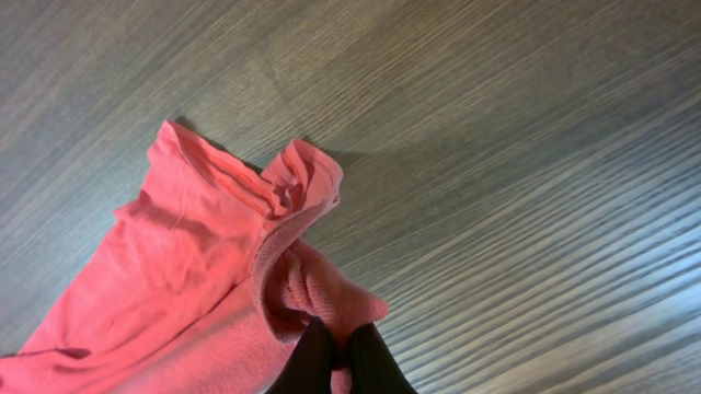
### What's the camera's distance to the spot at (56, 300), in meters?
Roughly 0.371 m

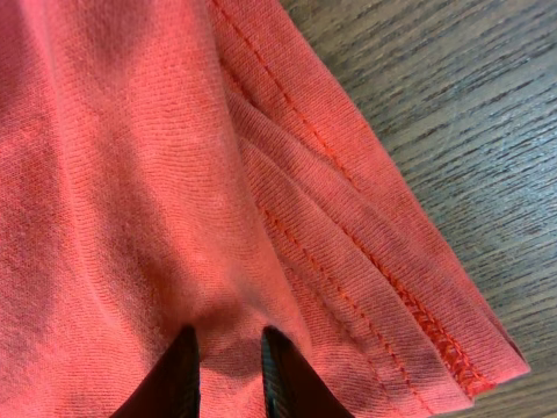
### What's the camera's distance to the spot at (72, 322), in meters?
Roughly 0.092 m

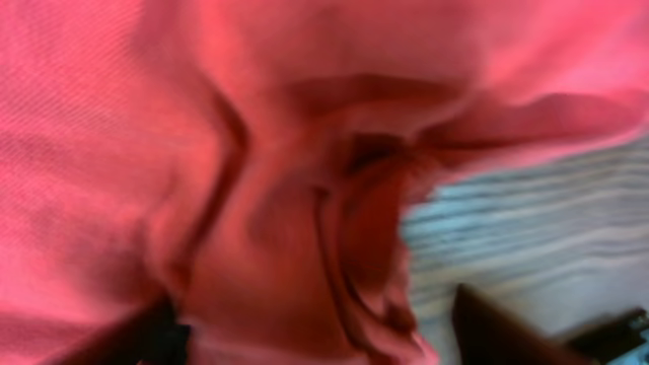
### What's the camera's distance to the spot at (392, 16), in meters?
Roughly 0.098 m

